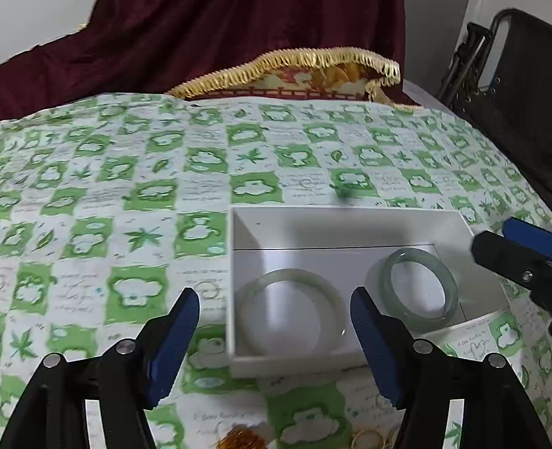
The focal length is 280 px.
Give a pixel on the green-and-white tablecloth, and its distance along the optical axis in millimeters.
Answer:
(74, 209), 199 millimeters

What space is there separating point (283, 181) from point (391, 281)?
131mm

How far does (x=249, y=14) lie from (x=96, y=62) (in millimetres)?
213

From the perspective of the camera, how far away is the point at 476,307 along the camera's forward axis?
16.4cm

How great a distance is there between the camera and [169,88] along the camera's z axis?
341mm

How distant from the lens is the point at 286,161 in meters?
0.28

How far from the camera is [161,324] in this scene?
3.19 inches

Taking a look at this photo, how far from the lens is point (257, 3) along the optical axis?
27.6 centimetres

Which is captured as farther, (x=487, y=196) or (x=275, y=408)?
(x=487, y=196)

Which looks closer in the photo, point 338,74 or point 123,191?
point 123,191

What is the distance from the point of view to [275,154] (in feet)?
0.93

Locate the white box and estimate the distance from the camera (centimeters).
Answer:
(248, 231), 18.4 centimeters

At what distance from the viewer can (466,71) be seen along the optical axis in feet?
1.81

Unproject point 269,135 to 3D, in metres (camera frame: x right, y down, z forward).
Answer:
(-0.007, -0.103, 0.307)

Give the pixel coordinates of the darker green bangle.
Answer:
[418,285]

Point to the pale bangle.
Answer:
[290, 311]

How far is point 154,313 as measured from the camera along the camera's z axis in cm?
15.5

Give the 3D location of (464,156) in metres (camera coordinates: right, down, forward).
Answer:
(0.303, -0.108, 0.355)

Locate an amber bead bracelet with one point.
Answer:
(241, 448)

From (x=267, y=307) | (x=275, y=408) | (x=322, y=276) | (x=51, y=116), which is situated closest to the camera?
(x=275, y=408)

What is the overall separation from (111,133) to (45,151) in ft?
0.34

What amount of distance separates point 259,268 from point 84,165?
226mm
